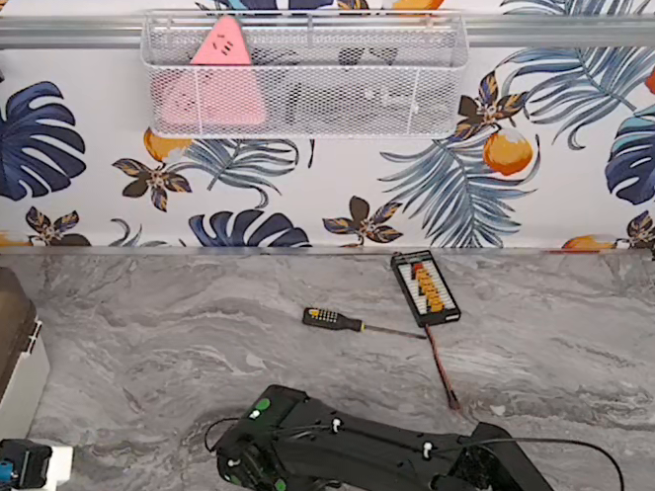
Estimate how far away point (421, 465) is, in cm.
59.7
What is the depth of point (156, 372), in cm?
108.3
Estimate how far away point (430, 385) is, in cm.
107.0
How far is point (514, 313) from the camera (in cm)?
115.2
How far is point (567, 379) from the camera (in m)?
1.079
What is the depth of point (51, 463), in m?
0.537
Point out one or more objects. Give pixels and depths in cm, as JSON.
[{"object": "red black cable", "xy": [434, 343], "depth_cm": 111.1}, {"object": "black yellow screwdriver", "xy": [311, 314], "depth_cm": 111.7}, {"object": "black screwdriver bit case", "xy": [432, 299], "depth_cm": 114.8}]
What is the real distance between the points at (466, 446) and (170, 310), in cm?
66.0
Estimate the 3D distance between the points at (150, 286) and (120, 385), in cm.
19.3
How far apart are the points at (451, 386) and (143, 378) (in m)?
0.447
